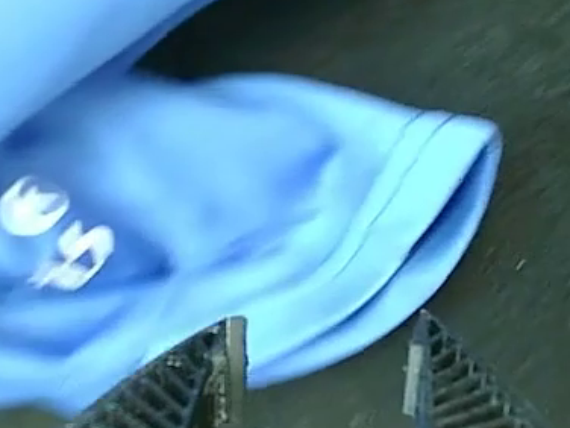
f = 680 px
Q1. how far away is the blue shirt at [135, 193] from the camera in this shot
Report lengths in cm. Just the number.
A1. 20.0

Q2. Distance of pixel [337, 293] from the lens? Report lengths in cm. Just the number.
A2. 19.1

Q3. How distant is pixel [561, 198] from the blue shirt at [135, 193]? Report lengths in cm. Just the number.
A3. 12.2

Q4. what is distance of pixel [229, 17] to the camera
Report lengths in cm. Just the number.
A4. 19.9

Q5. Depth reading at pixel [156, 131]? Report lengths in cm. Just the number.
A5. 19.6

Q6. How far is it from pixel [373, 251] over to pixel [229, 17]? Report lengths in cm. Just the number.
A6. 7.8

